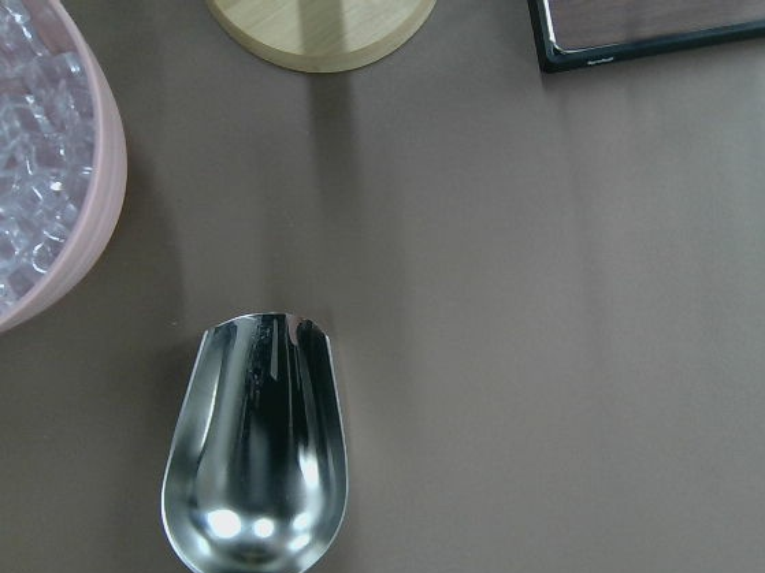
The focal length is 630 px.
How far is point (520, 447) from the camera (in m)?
0.387
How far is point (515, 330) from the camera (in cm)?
38.8
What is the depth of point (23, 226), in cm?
32.0
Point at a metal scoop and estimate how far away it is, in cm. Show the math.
Location: (253, 491)
Edges: (167, 462), (344, 504)
Span in the image = √((344 - 167)² + (504 - 462)²) = 182 px
Real span ≈ 9.9 cm
Depth = focal length × real span / span in the image = 630 × 9.9 / 182 = 34.3 cm
